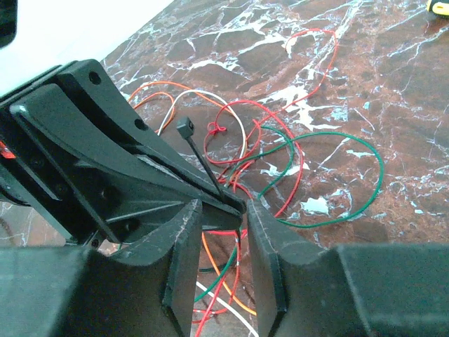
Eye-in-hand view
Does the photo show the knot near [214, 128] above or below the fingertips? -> above
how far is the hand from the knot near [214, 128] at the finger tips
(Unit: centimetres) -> 16.9 centimeters
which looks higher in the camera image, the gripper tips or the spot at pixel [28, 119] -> the spot at pixel [28, 119]
